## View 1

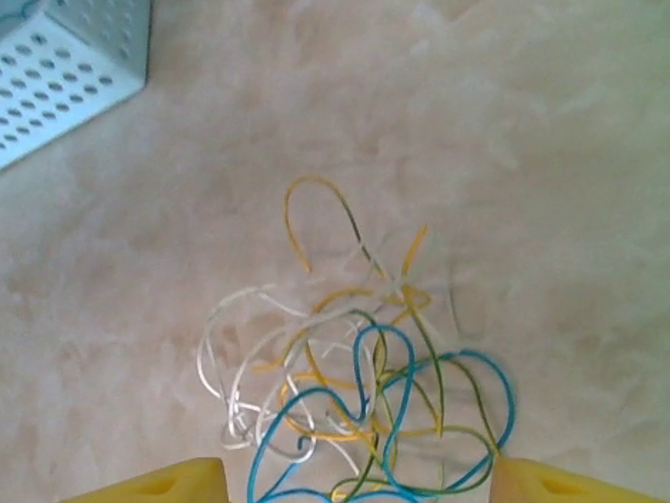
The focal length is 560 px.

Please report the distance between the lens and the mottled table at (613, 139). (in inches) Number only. 8.5
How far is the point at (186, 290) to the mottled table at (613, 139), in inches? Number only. 8.8
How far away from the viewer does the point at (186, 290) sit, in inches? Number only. 12.3
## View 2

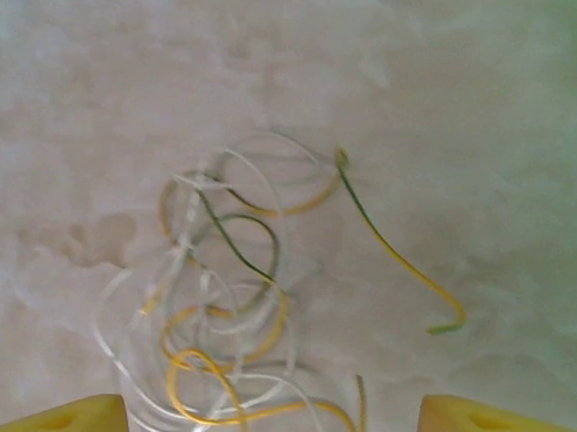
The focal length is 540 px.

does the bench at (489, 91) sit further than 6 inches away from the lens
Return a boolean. True
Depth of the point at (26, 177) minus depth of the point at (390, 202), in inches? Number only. 3.0
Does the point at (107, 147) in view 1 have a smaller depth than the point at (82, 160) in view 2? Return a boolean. False
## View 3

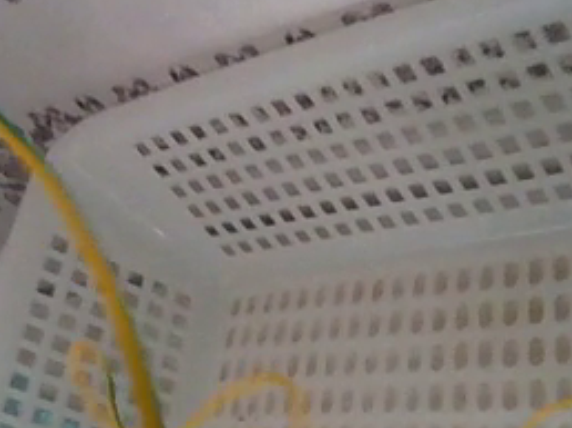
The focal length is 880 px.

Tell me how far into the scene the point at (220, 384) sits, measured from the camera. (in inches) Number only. 15.8
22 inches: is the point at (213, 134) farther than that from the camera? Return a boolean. False
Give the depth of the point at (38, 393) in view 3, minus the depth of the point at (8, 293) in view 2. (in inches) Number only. 3.6
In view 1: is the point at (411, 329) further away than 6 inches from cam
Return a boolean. True
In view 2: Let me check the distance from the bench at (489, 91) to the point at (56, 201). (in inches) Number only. 8.1
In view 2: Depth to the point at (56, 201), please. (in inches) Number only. 10.5
